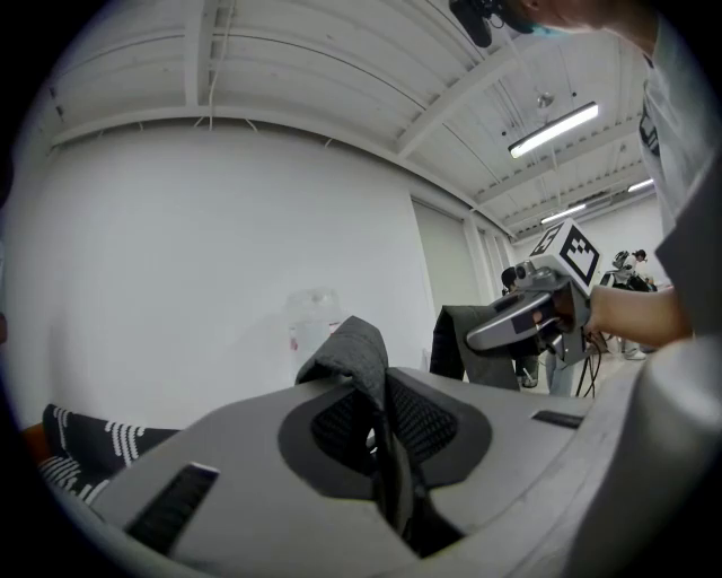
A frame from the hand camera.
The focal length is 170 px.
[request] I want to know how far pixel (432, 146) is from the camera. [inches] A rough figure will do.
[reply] 61 inches
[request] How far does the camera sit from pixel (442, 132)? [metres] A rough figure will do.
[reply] 1.37 metres
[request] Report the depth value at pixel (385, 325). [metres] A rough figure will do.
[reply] 1.20 metres
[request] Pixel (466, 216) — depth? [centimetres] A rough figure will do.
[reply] 263 centimetres
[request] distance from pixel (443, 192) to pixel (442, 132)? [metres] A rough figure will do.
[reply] 0.93 metres
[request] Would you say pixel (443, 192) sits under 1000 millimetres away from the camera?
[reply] no
